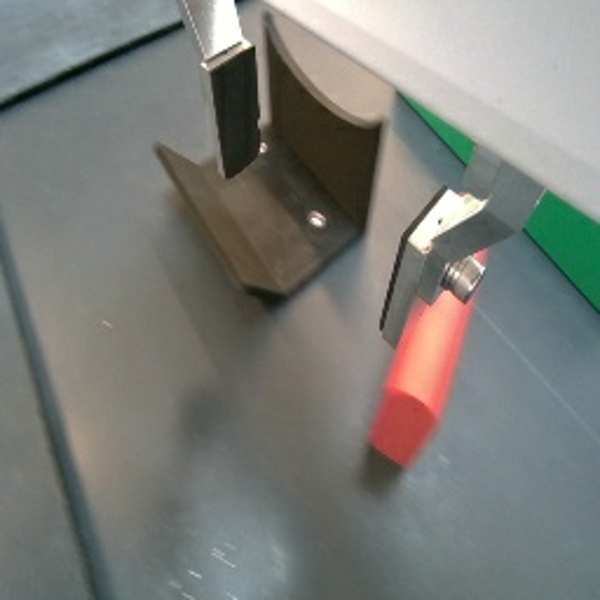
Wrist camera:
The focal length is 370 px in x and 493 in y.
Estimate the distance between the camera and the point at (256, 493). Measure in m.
Approx. 0.196 meters
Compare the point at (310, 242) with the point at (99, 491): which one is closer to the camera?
The point at (99, 491)
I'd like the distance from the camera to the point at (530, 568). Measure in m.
Approx. 0.179 meters
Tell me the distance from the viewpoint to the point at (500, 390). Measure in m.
Approx. 0.219 meters
